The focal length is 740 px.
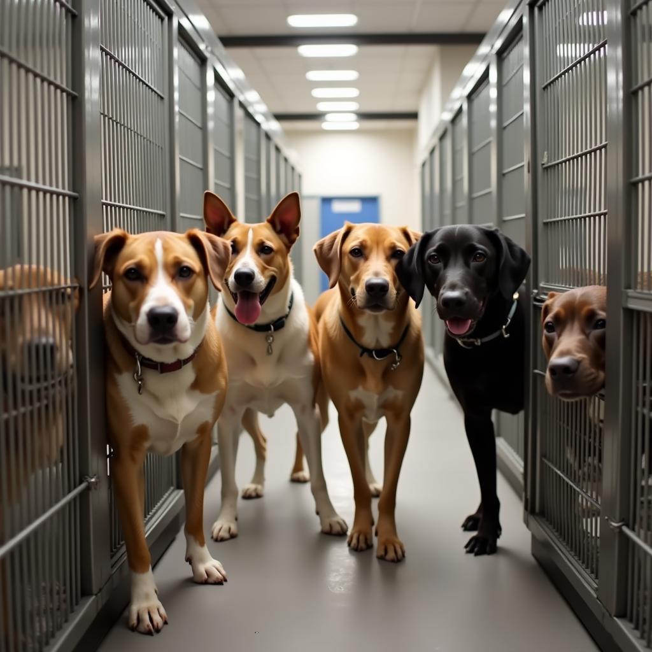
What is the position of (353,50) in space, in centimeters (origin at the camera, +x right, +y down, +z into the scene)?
(36, -363, 975)

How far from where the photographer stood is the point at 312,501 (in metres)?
3.53

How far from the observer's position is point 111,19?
2.42 m

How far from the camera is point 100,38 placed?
7.45 feet

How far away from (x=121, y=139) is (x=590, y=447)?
1864mm

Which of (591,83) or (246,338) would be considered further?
(246,338)

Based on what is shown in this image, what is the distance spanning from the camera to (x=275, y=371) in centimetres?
304

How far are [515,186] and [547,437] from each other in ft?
5.06

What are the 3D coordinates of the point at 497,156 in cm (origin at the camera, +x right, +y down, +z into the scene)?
(95, -93, 407)

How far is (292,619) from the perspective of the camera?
2.34 meters

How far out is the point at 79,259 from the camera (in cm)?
205

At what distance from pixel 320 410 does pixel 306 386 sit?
0.56 metres

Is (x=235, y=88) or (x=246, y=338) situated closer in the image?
(x=246, y=338)

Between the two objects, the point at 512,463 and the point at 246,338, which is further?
the point at 512,463

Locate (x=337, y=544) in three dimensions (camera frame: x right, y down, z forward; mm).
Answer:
(47, 879, 2979)

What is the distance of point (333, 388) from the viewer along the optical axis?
2973mm

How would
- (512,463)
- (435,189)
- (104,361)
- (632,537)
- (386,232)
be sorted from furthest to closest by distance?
1. (435,189)
2. (512,463)
3. (386,232)
4. (104,361)
5. (632,537)

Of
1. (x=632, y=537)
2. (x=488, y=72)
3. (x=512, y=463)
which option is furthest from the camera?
(x=488, y=72)

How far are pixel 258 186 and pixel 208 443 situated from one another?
15.6ft

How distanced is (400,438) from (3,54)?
1.97 metres

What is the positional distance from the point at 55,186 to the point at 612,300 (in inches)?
58.4

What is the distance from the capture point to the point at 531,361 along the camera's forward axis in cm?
285

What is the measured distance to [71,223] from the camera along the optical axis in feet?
6.68
